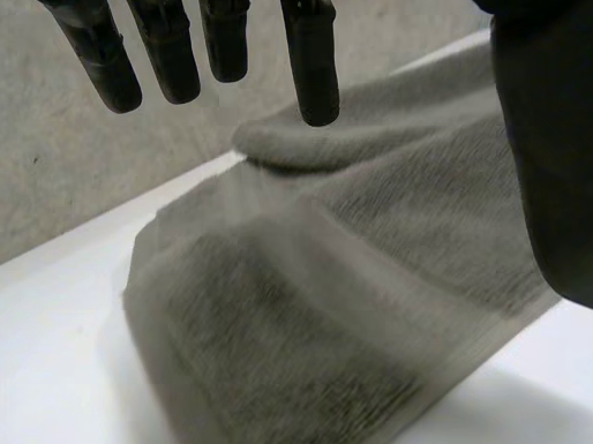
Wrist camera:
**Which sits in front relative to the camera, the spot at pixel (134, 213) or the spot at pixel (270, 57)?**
spot at pixel (134, 213)

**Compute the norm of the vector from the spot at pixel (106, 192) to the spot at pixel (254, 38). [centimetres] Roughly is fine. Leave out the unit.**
33

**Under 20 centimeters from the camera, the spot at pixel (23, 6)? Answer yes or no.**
no

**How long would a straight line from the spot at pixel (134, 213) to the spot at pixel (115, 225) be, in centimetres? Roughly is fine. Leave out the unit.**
3

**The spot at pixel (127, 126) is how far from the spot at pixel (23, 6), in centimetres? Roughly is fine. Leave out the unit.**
18

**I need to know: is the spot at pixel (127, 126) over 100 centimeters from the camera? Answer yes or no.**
no

